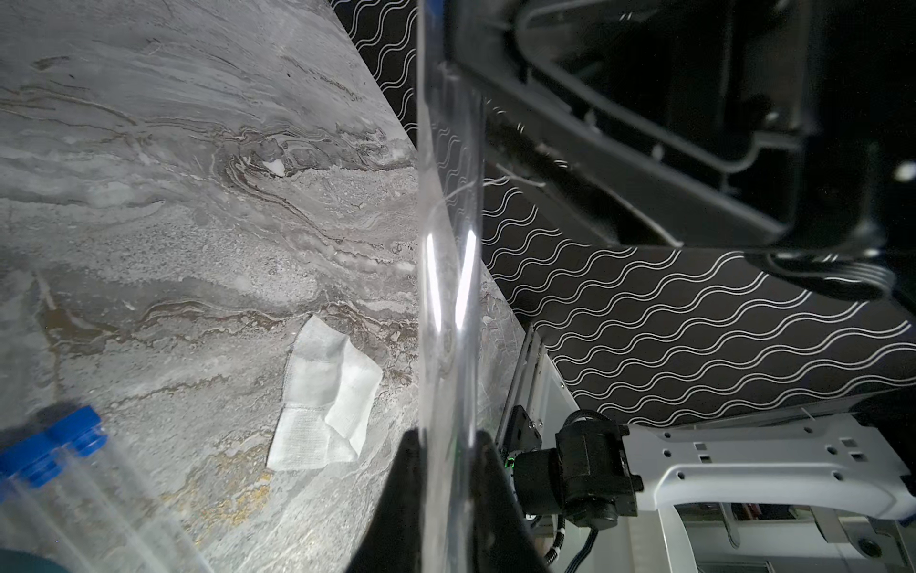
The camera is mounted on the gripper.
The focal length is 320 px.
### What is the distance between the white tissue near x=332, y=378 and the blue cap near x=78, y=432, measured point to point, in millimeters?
About 146 millimeters.

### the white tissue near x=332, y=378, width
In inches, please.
About 3.1 inches.

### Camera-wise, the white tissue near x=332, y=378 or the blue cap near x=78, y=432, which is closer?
The blue cap.

